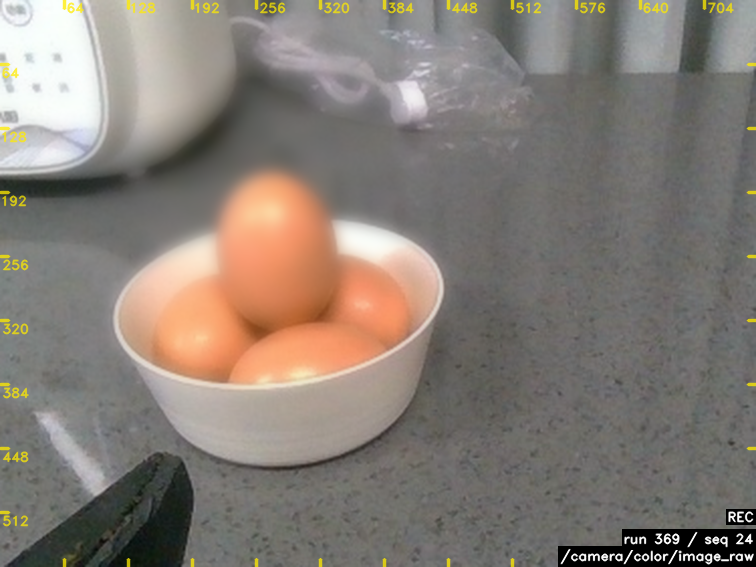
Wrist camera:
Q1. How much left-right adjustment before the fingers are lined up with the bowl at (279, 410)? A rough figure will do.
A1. Around 6 centimetres to the left.

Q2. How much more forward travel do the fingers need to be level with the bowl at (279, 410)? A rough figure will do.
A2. That'd be 12 centimetres.

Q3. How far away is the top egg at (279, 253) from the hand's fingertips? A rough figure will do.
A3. roughly 18 centimetres

